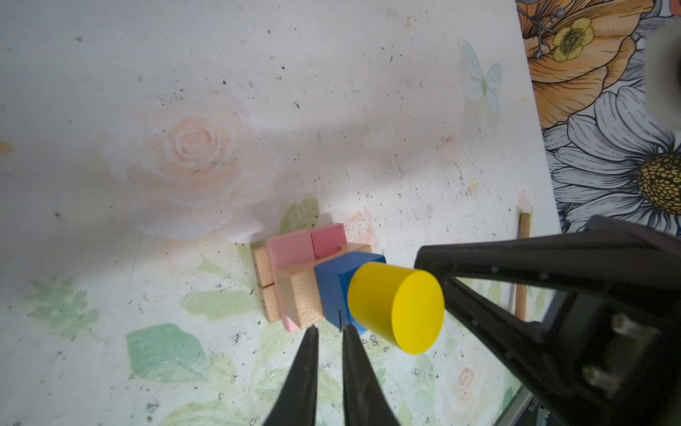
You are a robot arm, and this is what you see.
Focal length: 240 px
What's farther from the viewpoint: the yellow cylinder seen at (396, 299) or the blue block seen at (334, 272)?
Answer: blue block
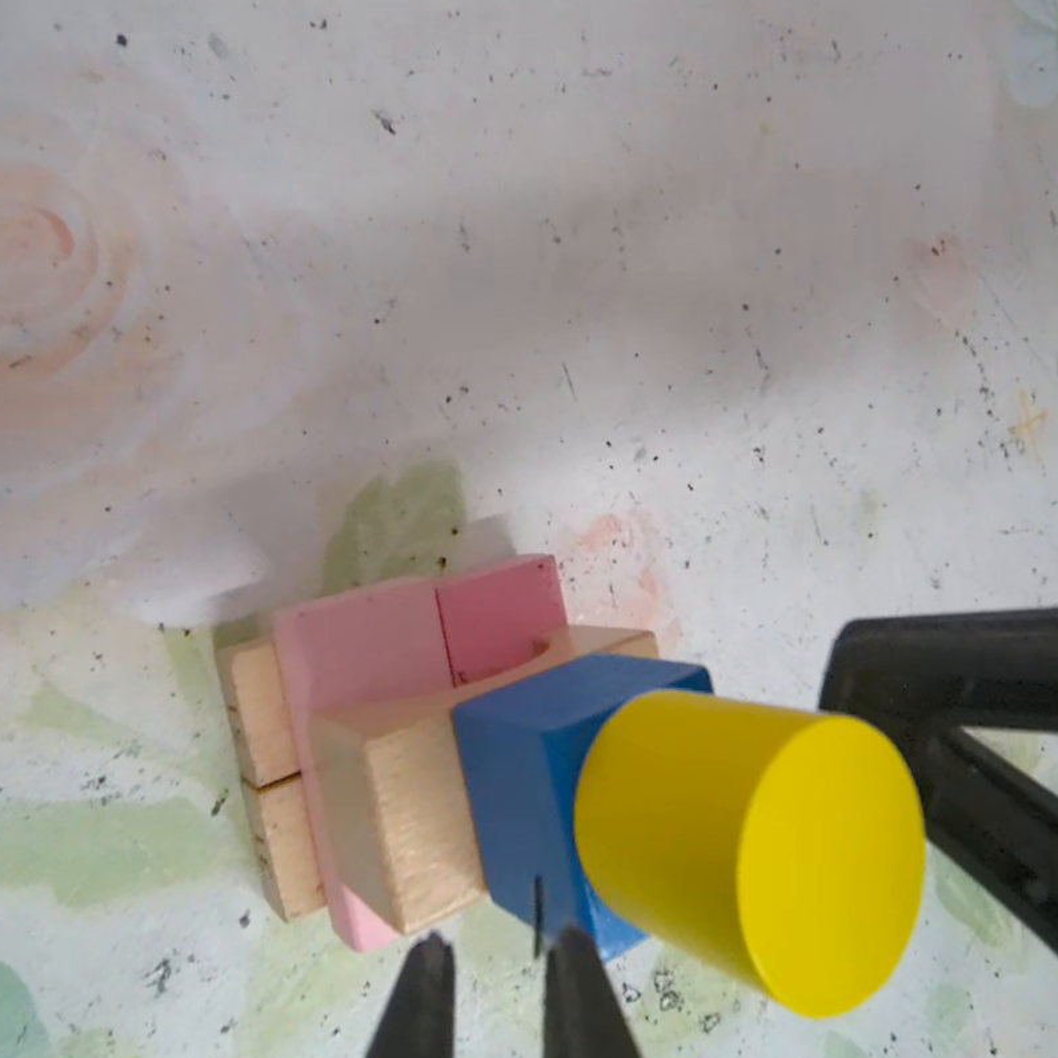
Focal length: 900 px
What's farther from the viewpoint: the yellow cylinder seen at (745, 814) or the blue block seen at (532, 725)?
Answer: blue block
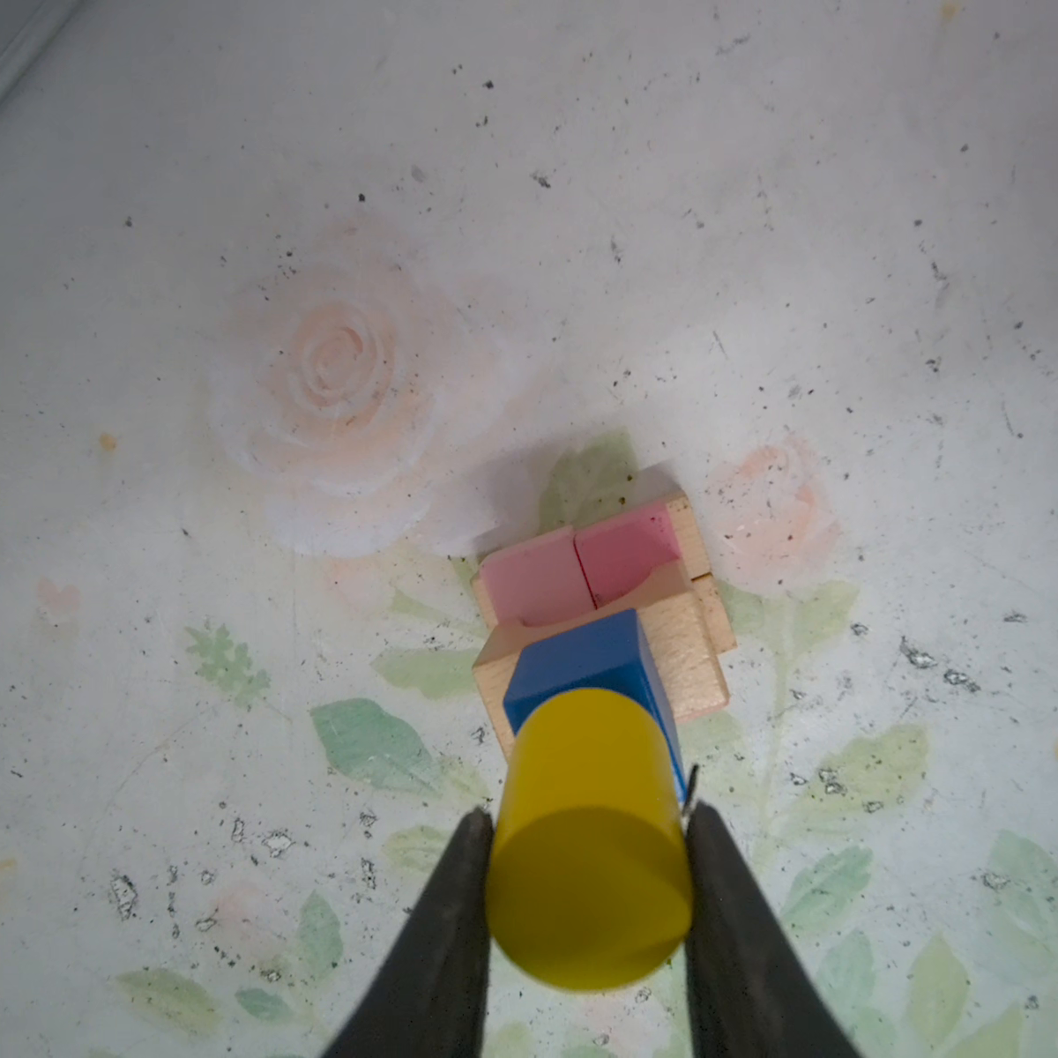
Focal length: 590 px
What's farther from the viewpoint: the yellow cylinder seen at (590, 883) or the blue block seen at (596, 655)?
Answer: blue block
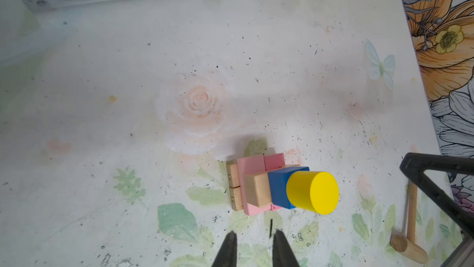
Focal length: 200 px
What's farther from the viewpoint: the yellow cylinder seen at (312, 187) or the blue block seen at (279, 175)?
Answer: blue block
